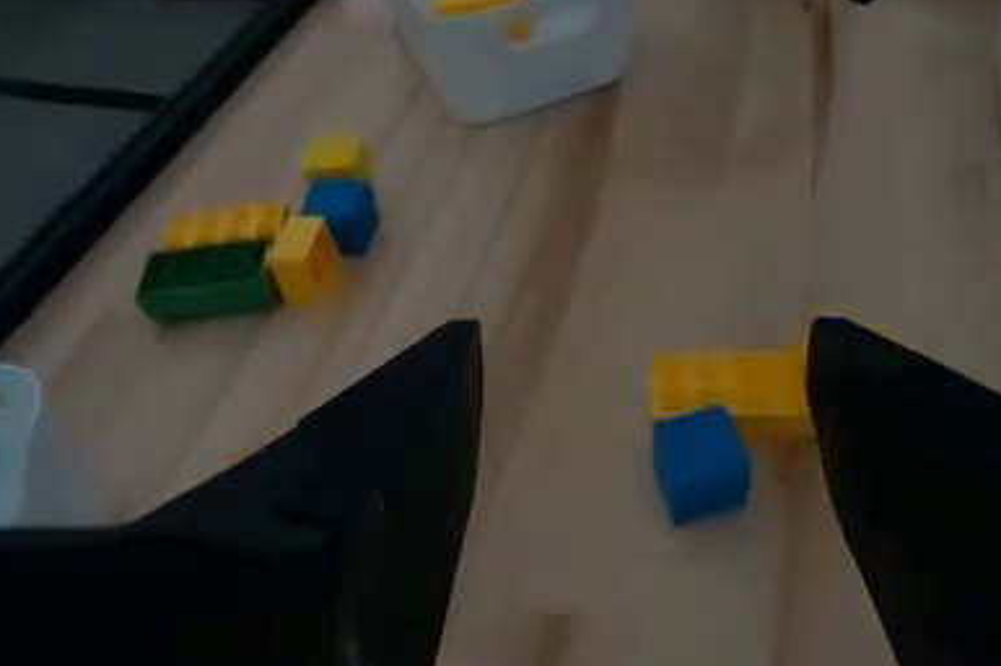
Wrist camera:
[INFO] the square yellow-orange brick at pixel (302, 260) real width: 1.3 inches
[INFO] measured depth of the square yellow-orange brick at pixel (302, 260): 16.0 inches
